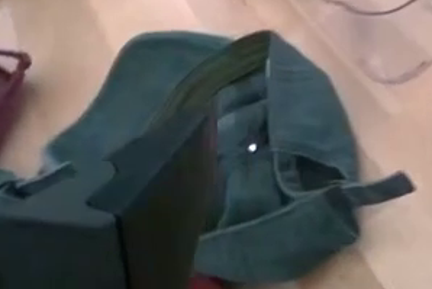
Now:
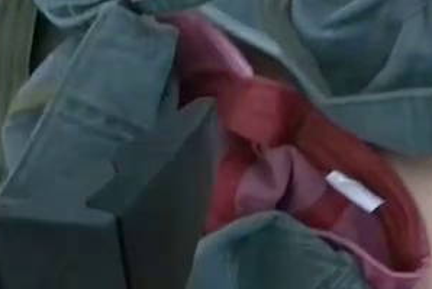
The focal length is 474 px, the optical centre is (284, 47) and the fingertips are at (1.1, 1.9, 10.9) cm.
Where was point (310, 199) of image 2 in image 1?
out of view
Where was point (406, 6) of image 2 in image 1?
[231, 162]
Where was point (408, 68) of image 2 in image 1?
[235, 211]
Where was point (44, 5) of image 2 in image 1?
out of view
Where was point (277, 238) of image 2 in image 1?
out of view
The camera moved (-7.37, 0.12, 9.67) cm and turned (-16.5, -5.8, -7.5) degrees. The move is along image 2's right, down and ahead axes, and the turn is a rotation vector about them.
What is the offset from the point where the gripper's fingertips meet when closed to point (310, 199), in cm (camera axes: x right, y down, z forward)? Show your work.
Same point in image 1: out of view, so can't triangulate
Depth by eye ≈ 25.0 cm
Right of the camera = (x - centre x) * depth / focal length = (310 - 284) * 25.0 / 474 = 1.4 cm
Down from the camera = (y - centre y) * depth / focal length = (199 - 47) * 25.0 / 474 = 8.0 cm
Offset = (right, down, depth) - fingertips = (1.4, 8.0, 25.0) - (1.1, 1.9, 10.9) = (0.3, 6.1, 14.1) cm
Between the fingers? no
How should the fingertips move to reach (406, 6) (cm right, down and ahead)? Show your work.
Same point in image 1: (231, 162)
Lens distortion: small
With the camera's turn undone = (231, 162) rotated by (16.5, 5.8, 7.5) degrees = (275, 19)
Shift in x = 275 - 406 = -131 px
Pixels from centre = 275 - 284 = -9 px
Depth = (focal length * move right - pixels from centre * move ahead) / shift = (474 * (-7.37) - (-9) * 9.67) / (-131) = (-3493.38 - (-87.03)) / (-131) = -3406.35 / (-131) = 26.0 cm
Right of the camera = (x - centre x) * depth / focal length = (406 - 284) * 26.0 / 474 = 6.7 cm
Down from the camera = (y - centre y) * depth / focal length = (6 - 47) * 26.0 / 474 = -2.2 cm
Offset = (right, down, depth) - fingertips = (6.7, -2.2, 26.0) - (1.1, 1.9, 10.9) = (5.6, -4.1, 15.1) cm
Between the fingers? no
